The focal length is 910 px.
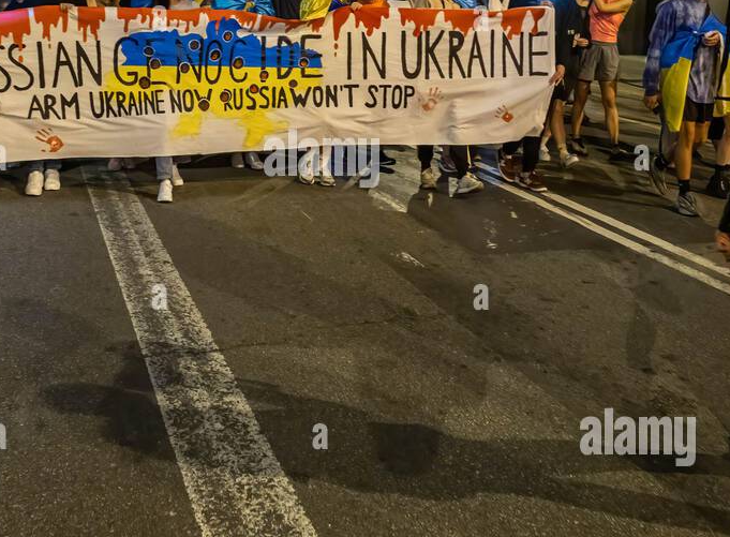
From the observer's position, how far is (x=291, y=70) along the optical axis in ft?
25.5

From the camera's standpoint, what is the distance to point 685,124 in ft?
25.1

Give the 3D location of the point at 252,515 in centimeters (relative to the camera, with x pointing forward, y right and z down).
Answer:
(300, -37, 80)

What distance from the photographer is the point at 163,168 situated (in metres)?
7.51

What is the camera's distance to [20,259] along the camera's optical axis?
556cm

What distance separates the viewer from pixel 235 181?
807cm

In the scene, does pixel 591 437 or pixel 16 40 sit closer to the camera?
pixel 591 437

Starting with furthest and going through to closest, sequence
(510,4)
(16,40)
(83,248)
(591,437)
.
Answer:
1. (510,4)
2. (16,40)
3. (83,248)
4. (591,437)

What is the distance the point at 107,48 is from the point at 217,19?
3.13 ft

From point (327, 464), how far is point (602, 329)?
2091mm

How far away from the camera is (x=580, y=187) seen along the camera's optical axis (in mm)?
8378

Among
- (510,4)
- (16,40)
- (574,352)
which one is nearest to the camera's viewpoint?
(574,352)

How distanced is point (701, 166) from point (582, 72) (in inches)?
64.6

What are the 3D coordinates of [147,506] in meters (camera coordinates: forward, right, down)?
(3.00, -0.72, 0.78)

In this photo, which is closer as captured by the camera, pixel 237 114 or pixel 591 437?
pixel 591 437

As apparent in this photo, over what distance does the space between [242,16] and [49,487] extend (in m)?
5.36

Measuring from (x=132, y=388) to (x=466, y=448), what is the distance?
1426 mm

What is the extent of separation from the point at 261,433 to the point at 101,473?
2.09ft

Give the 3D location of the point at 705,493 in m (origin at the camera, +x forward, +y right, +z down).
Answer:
(3.32, 1.20, 0.79)

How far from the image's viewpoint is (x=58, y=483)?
3102 mm

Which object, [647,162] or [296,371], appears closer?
[296,371]

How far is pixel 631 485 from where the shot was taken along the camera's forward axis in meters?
3.34

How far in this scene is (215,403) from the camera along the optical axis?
3.77m
